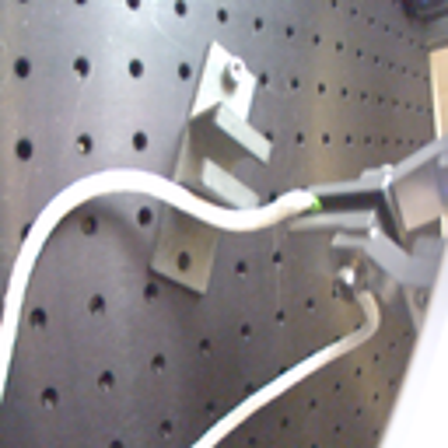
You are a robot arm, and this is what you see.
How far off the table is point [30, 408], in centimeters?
0.0 cm
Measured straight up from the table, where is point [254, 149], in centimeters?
2.8 cm
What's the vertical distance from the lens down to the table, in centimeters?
14.8 cm
